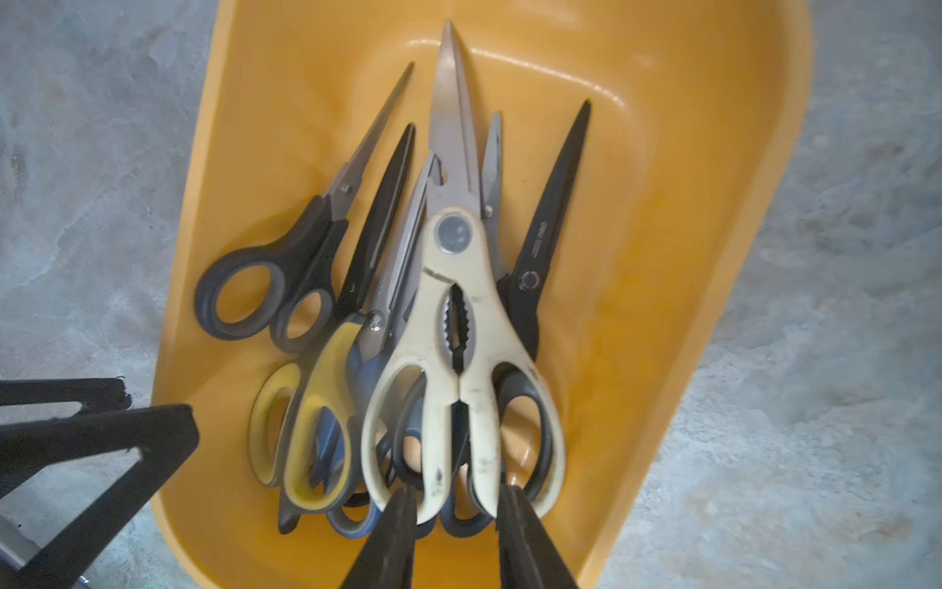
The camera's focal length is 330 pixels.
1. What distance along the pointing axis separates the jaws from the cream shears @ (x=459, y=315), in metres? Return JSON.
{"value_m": 0.062}
